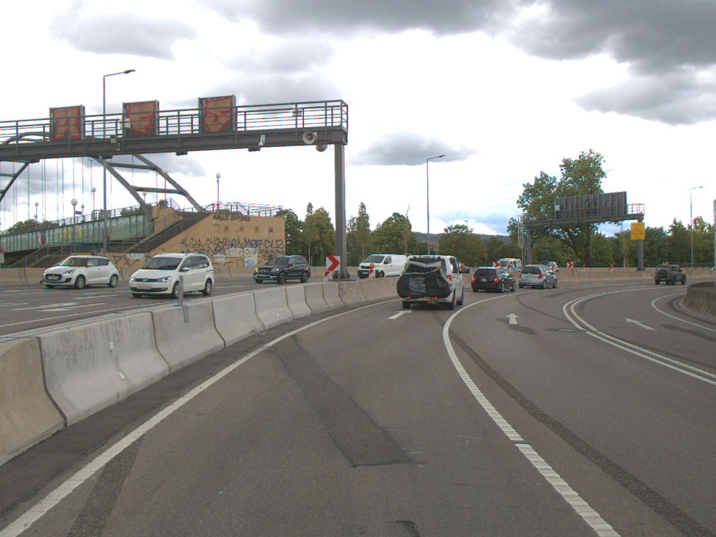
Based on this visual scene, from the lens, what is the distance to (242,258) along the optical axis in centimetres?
5884

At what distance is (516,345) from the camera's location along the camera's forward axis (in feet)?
51.0

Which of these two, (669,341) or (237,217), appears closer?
(669,341)

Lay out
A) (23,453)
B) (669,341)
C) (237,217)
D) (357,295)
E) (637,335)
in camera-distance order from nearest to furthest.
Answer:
(23,453), (669,341), (637,335), (357,295), (237,217)

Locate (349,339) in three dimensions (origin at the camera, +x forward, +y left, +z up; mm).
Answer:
(16017, 171, -1419)

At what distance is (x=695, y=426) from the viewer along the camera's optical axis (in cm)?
780

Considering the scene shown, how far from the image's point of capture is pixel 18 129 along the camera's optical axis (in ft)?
108

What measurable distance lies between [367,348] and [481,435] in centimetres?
731

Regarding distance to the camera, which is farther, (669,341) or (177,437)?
(669,341)

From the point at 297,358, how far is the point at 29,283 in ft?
92.9

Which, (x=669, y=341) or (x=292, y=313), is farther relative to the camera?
(x=292, y=313)

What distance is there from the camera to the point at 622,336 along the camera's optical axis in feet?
60.4

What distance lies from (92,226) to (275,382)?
72260mm

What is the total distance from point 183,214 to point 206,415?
5675 cm

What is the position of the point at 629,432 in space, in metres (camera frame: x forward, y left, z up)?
(7.37, -2.63, -1.52)

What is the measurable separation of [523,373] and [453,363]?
1223 mm

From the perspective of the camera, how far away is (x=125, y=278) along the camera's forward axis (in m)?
37.9

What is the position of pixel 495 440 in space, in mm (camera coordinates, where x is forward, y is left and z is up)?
(6900, -1246, -1487)

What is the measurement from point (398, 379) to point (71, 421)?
465cm

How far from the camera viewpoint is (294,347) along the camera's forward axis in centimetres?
1422

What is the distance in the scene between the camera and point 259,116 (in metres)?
30.4

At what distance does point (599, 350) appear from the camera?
15.1 metres

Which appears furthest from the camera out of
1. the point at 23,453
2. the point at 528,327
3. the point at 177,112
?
the point at 177,112
